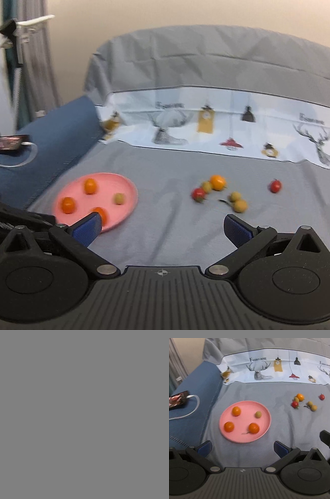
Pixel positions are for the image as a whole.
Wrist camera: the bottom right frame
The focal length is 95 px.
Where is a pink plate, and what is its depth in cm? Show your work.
Pixel: (266, 422)
Opposite edges: (220, 430), (270, 413)
Apparent size = √((270 − 220)² + (430 − 413)²) = 53 px
Real size ≈ 20.5 cm
Depth = focal length × real size ÷ apparent size = 95 × 20.5 ÷ 53 = 36.7 cm
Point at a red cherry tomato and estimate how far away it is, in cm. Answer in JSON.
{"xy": [295, 404], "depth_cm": 38.0}
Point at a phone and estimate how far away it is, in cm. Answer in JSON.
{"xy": [173, 401], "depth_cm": 27.4}
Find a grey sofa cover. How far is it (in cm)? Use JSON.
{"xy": [248, 394], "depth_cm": 49.0}
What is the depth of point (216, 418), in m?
0.40
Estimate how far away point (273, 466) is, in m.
0.06
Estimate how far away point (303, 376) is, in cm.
52.8
